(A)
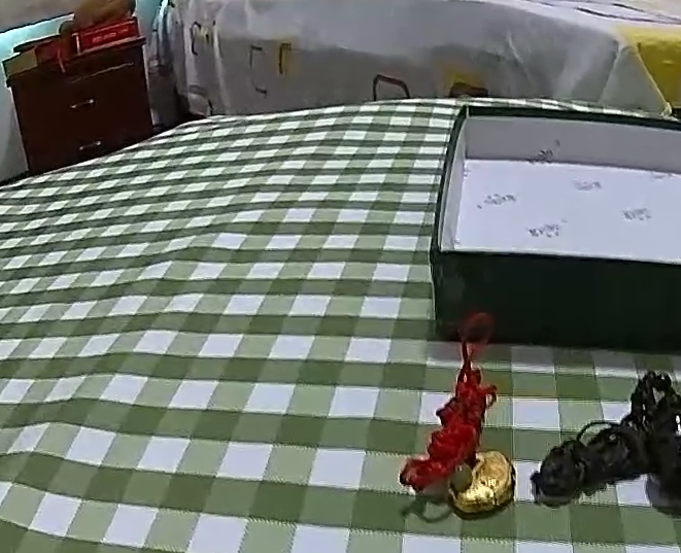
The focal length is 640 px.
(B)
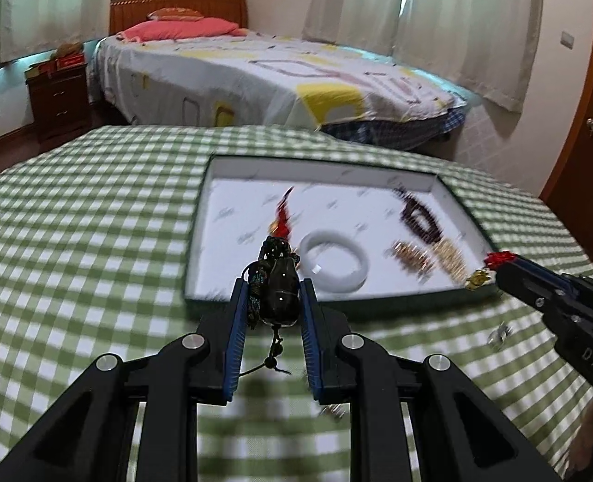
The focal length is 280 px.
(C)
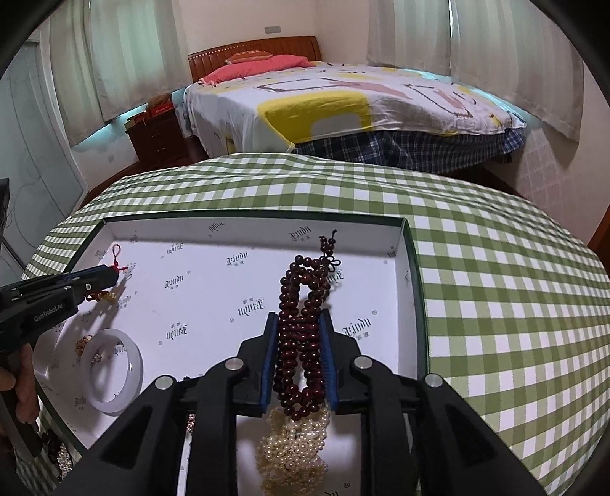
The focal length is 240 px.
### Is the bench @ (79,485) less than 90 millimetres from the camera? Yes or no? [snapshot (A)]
no

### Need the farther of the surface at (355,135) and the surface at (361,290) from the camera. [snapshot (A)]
the surface at (355,135)

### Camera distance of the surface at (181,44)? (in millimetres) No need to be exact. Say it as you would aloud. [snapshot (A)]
one thousand nine hundred forty-two millimetres

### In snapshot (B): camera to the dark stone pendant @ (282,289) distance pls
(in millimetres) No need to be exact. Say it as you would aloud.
one hundred fifteen millimetres

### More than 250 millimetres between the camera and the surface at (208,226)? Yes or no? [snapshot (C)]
no

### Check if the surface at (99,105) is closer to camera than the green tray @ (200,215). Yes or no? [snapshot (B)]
no

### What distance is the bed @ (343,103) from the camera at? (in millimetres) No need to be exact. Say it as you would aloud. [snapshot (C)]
three hundred forty-six millimetres

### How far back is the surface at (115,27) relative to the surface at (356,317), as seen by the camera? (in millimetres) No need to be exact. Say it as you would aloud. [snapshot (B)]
one thousand one hundred forty-three millimetres

